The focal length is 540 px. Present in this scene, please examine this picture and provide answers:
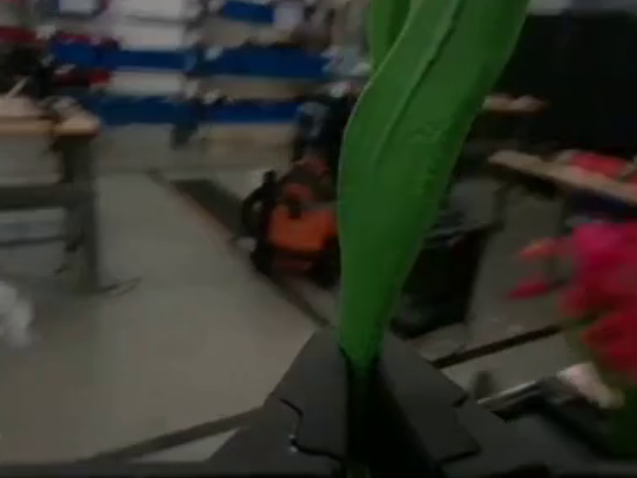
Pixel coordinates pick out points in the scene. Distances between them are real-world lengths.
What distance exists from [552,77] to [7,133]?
396.0 cm

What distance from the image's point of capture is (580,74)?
4292 millimetres

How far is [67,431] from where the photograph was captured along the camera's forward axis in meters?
1.81

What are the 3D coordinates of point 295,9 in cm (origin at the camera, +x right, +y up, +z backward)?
(-23.5, 234.2, -562.3)

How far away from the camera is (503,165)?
333.5 cm

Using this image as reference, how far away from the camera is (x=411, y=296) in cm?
270.5

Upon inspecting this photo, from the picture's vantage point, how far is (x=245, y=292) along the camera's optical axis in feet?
9.72

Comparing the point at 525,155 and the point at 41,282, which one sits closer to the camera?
the point at 41,282

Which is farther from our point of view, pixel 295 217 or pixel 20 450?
pixel 295 217

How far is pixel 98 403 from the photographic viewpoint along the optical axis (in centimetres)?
197.0

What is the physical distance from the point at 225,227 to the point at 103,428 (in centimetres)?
217.1

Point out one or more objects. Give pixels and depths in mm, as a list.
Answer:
- broad green leaf [413, 141]: 78 mm

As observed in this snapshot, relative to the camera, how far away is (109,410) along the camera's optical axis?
194.8 cm

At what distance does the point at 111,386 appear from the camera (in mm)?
2074

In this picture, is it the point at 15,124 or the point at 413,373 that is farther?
the point at 15,124

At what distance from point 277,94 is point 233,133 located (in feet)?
1.96

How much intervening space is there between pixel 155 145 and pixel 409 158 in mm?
5871

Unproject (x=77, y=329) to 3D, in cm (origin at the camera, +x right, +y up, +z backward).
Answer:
(-109.1, -41.1, -241.2)
